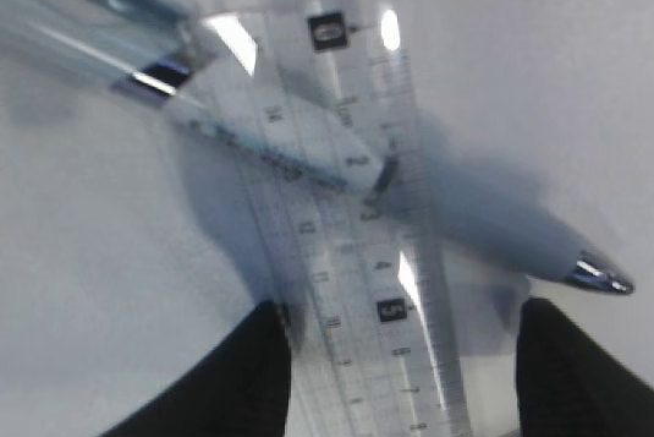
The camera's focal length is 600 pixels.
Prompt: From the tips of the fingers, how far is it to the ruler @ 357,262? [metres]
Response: 0.024 m

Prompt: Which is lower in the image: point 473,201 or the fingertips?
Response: the fingertips

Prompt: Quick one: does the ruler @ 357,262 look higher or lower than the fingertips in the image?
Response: higher

